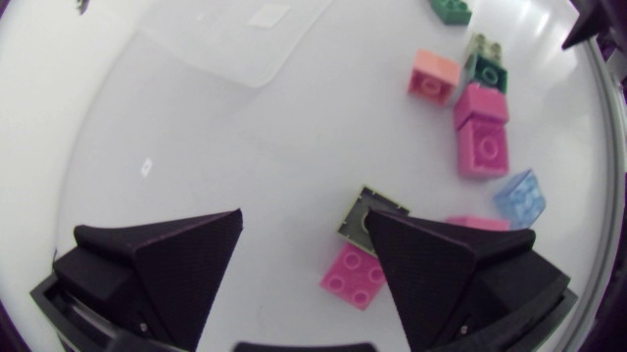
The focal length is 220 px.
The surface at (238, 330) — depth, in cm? Depth: 12.3 cm.
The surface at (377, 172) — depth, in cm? Depth: 13.2 cm.
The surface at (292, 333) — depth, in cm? Depth: 11.6 cm.
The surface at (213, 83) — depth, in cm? Depth: 18.8 cm.
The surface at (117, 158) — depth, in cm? Depth: 20.7 cm.
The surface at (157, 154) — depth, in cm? Depth: 18.5 cm.
